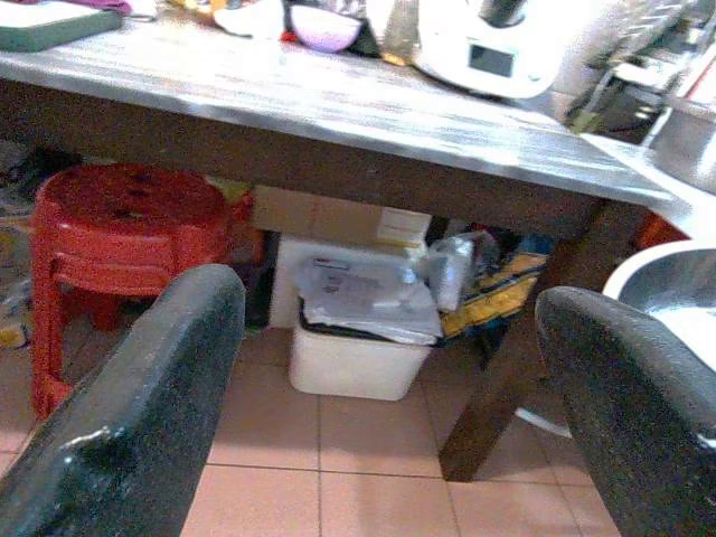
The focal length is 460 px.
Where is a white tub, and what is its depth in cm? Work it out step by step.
Position in the image: (358, 354)
Endpoints: (289, 355), (413, 379)
Span in pixels = √((413 − 289)² + (379 − 355)²) = 126 px
Physical span ≈ 28.9 cm
Depth = focal length × physical span / span in pixels = 460 × 28.9 / 126 = 105.5 cm
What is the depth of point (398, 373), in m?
1.029
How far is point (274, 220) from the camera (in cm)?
105.8
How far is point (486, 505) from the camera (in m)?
0.944
